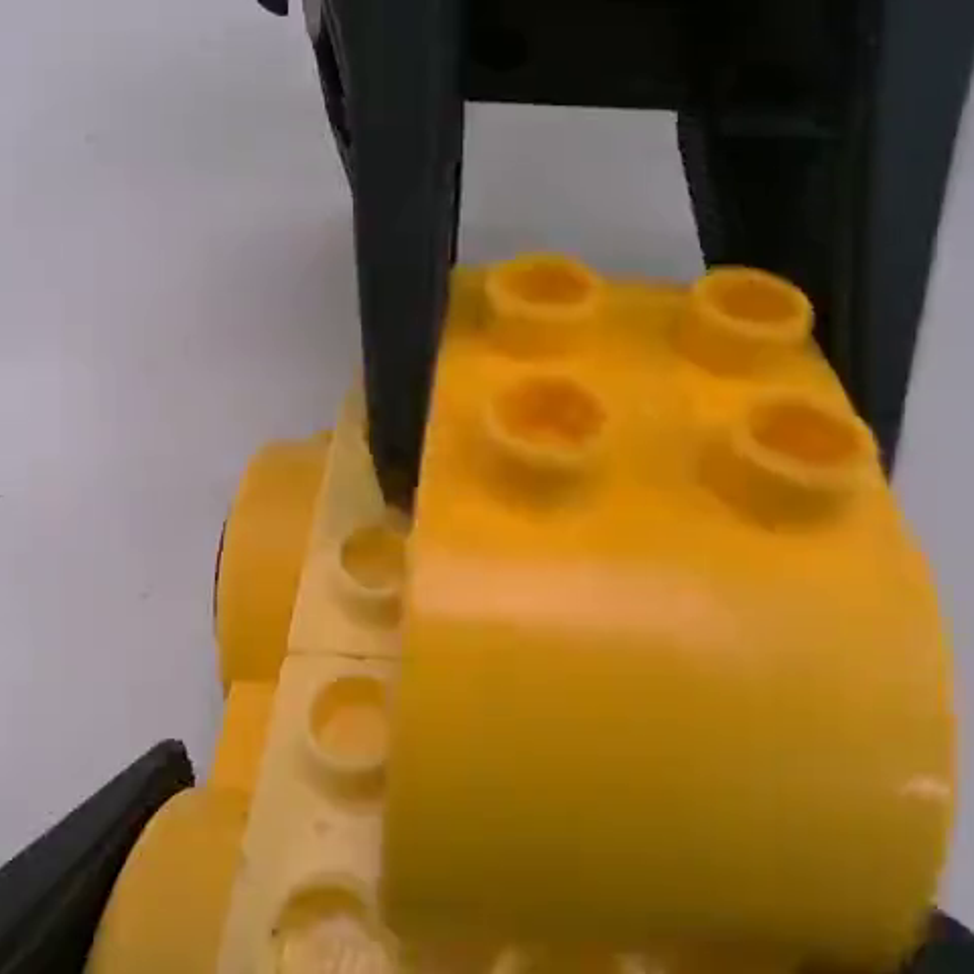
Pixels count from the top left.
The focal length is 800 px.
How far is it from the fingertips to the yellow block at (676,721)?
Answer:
Approx. 5.4 cm
